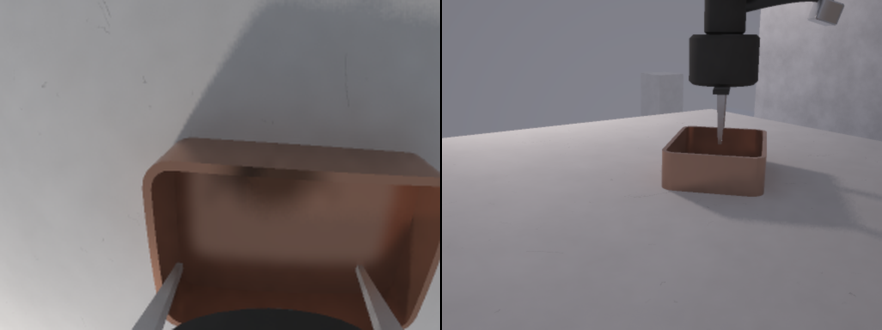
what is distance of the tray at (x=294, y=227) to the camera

That's 7.6 in.

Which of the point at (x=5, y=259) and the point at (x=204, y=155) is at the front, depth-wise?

The point at (x=204, y=155).

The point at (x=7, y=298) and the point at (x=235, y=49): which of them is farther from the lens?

The point at (x=7, y=298) lies farther out.

